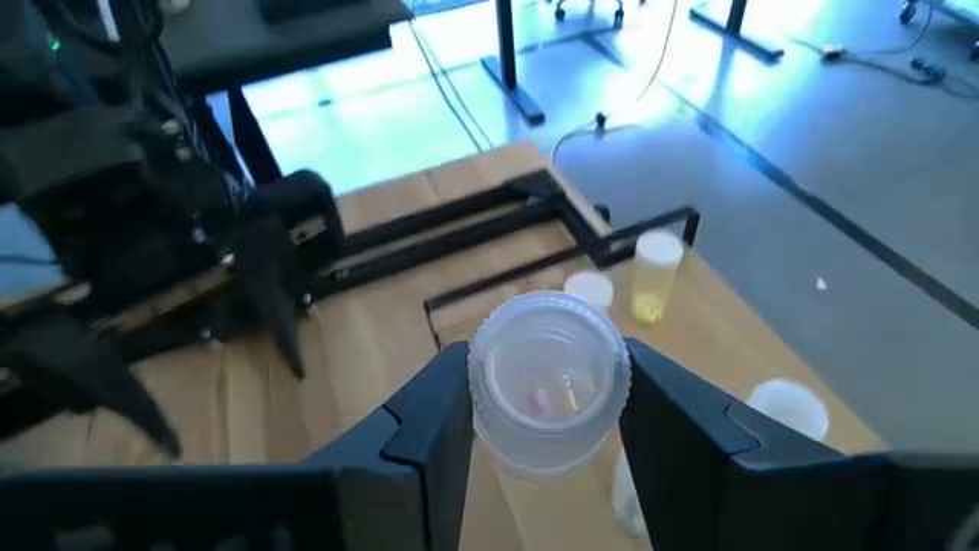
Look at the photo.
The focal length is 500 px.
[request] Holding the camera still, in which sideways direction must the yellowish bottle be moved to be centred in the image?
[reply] Left
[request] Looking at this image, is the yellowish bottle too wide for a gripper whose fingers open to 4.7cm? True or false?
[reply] False
